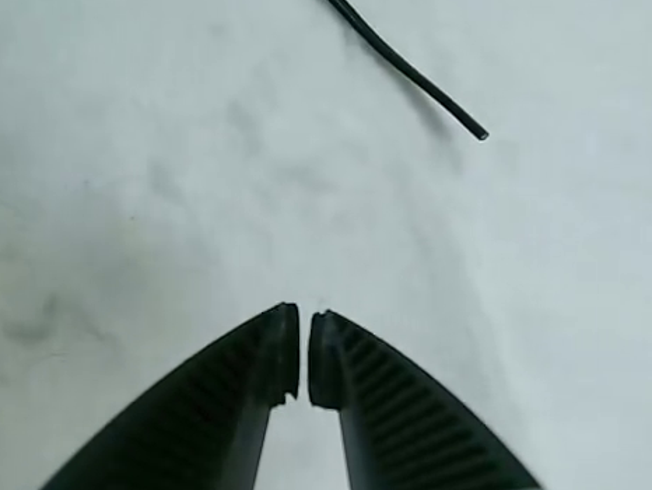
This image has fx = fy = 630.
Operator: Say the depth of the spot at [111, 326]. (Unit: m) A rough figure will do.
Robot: 0.22 m.
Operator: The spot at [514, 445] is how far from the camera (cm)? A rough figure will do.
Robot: 21 cm.
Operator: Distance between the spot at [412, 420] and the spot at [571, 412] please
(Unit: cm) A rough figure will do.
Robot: 13 cm.
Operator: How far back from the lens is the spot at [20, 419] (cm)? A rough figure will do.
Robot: 23 cm.
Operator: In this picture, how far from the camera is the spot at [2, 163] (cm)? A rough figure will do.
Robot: 22 cm.
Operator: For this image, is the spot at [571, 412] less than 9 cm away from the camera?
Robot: No.
